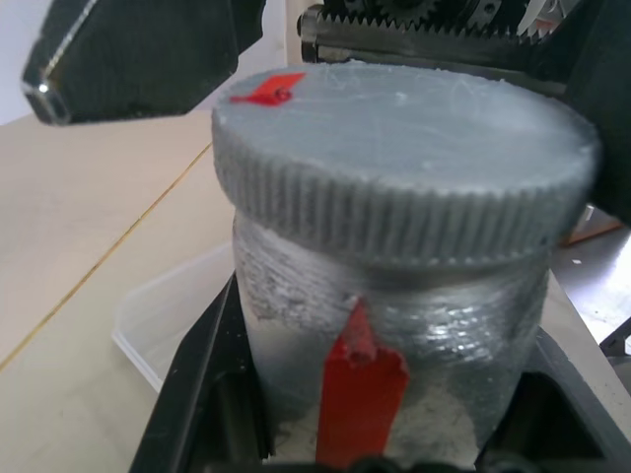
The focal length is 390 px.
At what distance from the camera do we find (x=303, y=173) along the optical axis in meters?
0.05

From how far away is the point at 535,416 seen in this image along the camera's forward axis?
0.203ft

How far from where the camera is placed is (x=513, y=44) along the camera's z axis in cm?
8.5

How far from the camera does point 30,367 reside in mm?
231

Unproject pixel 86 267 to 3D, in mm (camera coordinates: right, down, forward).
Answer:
(-182, 24, 308)

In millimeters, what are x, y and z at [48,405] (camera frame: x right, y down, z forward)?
(-145, 92, 210)

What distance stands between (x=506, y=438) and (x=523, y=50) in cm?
7.8

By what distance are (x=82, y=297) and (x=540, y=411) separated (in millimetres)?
299

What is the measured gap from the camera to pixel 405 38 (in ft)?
0.29

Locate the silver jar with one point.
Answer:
(414,326)

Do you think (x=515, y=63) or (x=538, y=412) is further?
(x=515, y=63)

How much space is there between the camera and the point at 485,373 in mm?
57

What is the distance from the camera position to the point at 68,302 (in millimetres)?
276

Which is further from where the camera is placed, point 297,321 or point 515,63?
point 515,63

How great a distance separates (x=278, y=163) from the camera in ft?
0.17

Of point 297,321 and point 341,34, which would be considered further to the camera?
point 341,34
